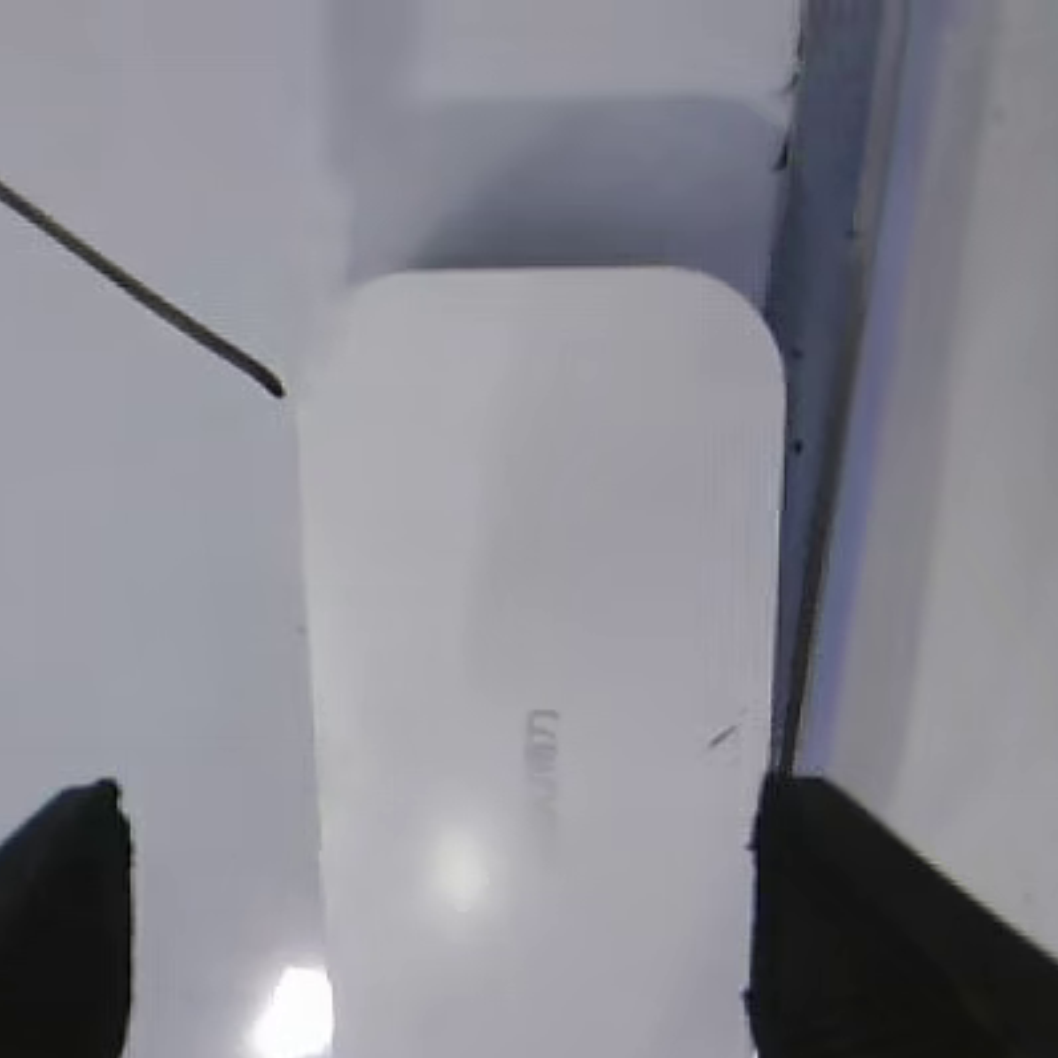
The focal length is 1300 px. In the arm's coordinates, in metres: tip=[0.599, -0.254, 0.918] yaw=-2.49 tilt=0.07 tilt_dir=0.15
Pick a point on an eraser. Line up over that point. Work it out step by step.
Eraser: at (535, 697)
Spot straight below the gripper: (455, 609)
Error right in the picture ≈ 0.012 m
Error up in the picture ≈ -0.013 m
Picture right, in the arm's axes = (cos(yaw), sin(yaw)) = (cos(-2.49), sin(-2.49)) = (-0.795, -0.606)
Picture up, in the arm's axes = (-sin(yaw), cos(yaw)) = (0.606, -0.795)
Move = error right × picture right + error up × picture up = 0.012 × (-0.795, -0.606) + (-0.013) × (0.606, -0.795) = (-0.017, 0.003) m
Target = tip + move = (0.599, -0.254) + (-0.017, 0.003) = (0.582, -0.251) m
Length of the move = √((-0.017)² + 0.003²) = 0.017 m
Lined up before the move (within 0.02 m)? 0.017 < 0.02, so yes
